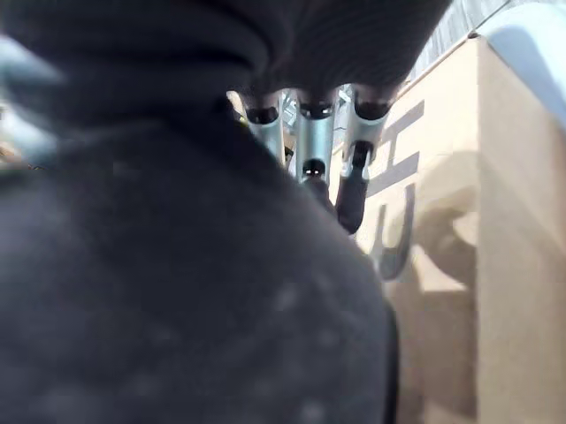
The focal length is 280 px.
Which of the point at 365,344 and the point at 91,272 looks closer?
the point at 91,272

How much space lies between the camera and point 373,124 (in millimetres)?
110

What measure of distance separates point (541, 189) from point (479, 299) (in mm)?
77

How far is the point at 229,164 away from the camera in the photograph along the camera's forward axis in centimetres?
7.2

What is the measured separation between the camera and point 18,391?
4.3cm

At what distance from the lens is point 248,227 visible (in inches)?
2.58

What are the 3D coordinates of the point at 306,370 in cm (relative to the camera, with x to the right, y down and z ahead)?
(0.9, 3.4, 6.5)

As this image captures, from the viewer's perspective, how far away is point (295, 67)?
7.9 cm

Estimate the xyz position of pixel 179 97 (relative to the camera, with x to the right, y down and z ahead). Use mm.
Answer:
(-18, -26, 56)

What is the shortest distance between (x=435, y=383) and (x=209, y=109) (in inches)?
4.30

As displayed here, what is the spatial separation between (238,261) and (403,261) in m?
0.096

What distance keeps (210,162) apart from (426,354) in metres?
0.096

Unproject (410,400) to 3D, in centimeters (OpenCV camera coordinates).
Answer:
(4.8, 6.0, 9.6)

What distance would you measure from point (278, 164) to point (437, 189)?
9.3cm

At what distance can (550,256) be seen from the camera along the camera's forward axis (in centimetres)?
11.4

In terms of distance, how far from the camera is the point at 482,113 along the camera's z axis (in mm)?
130

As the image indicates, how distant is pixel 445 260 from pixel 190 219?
100mm

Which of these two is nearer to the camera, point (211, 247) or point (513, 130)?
point (211, 247)

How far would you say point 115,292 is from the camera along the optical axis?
0.173ft

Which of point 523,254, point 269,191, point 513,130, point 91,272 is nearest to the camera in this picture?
point 91,272

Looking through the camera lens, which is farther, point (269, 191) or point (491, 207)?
point (491, 207)

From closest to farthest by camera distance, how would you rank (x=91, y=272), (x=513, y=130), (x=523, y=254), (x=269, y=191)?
(x=91, y=272) → (x=269, y=191) → (x=523, y=254) → (x=513, y=130)

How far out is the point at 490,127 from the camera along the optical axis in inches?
5.05
